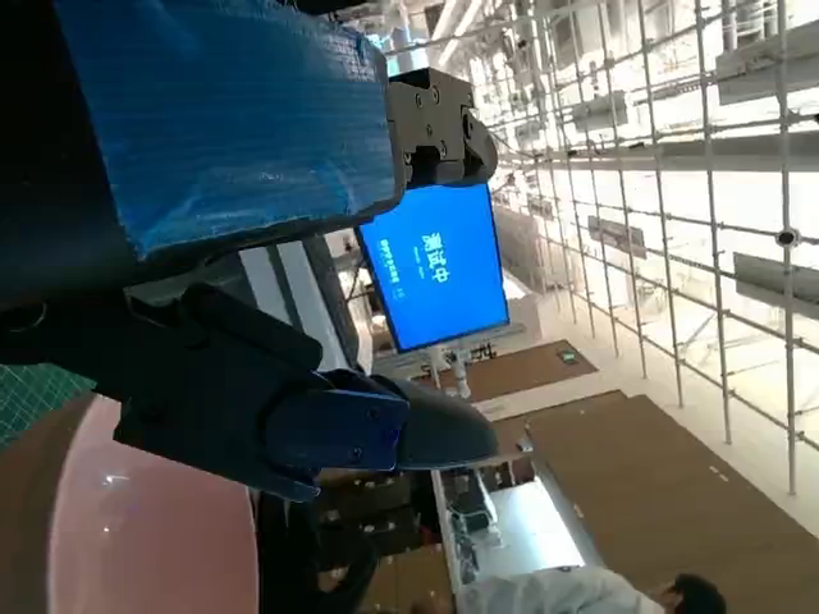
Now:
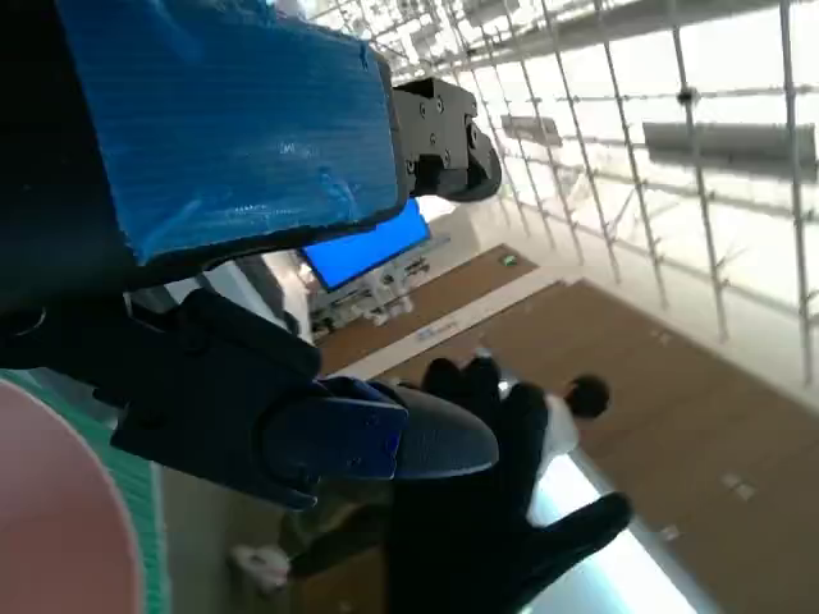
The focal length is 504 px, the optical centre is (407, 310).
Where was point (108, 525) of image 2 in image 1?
[231, 534]
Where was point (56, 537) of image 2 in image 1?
[189, 533]
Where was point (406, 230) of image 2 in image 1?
[487, 311]
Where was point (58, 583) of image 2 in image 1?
[183, 576]
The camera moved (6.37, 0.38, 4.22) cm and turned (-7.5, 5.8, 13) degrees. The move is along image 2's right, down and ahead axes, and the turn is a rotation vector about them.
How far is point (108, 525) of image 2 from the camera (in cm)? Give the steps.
In image 1: (231, 534)
Lens distortion: small
Corrected for the turn = (231, 534) rotated by (7.5, -5.8, -13) degrees = (231, 504)
Shift in x = 231 − 108 = 123 px
Pixels from centre = 231 − 407 = -176 px
Depth = (focal length × move right − pixels from centre × move ahead) ÷ shift = (504 × 6.37 − (-176) × 4.22) ÷ 123 = (3210.48 − (-742.72)) ÷ 123 = 3953.2 ÷ 123 = 32.1 cm
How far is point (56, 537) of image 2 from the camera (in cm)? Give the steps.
In image 1: (189, 533)
Lens distortion: small
Corrected for the turn = (189, 533) rotated by (7.5, -5.8, -13) degrees = (189, 514)
Shift in x = 189 − 56 = 133 px
Pixels from centre = 189 − 407 = -218 px
Depth = (focal length × move right − pixels from centre × move ahead) ÷ shift = (504 × 6.37 − (-218) × 4.22) ÷ 133 = (3210.48 − (-919.96)) ÷ 133 = 4130.44 ÷ 133 = 31.1 cm
